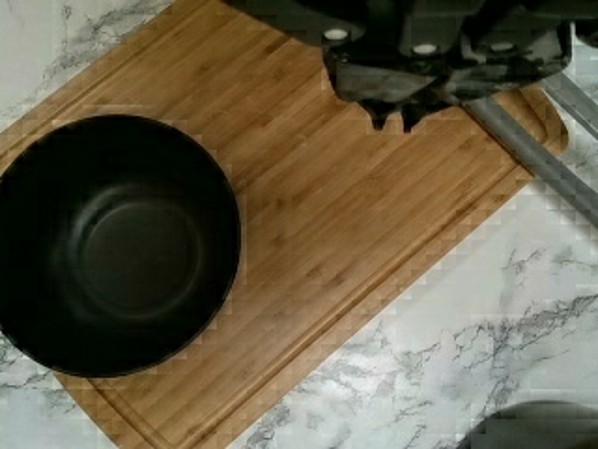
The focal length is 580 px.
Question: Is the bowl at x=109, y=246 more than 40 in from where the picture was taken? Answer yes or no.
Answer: no

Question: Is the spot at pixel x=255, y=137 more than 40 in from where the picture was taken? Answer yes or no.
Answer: no

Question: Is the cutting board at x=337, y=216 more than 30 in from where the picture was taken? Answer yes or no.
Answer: no

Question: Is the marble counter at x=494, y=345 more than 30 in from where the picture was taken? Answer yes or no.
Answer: no

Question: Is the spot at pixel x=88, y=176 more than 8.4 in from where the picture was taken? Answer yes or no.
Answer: yes

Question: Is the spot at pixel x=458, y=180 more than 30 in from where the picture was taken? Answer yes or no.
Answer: no

